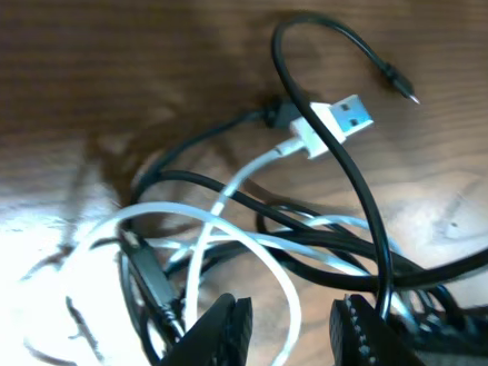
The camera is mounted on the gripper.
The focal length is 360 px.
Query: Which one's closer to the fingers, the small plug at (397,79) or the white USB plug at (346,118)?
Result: Should be the white USB plug.
